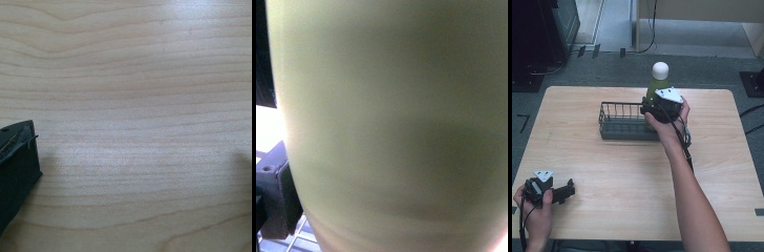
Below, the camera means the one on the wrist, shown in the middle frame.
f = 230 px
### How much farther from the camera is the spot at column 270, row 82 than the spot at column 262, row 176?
around 132.8 cm

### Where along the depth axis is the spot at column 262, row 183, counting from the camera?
around 6.9 cm

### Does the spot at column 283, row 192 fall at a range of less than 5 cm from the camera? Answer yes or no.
no

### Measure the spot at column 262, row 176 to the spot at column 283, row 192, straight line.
around 0.8 cm

